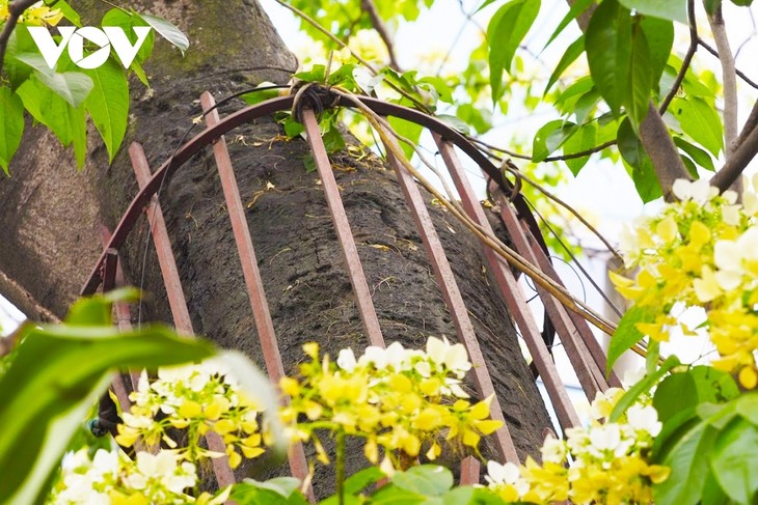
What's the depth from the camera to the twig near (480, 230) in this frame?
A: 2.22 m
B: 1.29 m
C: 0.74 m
A
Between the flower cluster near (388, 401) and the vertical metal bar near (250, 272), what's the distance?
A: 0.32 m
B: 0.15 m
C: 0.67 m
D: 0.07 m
C
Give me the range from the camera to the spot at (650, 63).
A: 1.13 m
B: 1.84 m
B
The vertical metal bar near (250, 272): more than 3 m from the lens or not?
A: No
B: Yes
A
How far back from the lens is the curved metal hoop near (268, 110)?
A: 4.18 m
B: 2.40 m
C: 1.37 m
B
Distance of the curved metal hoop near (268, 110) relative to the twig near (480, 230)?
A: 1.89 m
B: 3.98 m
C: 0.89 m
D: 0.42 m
D
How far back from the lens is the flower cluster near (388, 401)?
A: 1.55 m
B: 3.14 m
A
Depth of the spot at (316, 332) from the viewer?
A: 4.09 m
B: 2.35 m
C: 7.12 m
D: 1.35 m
B
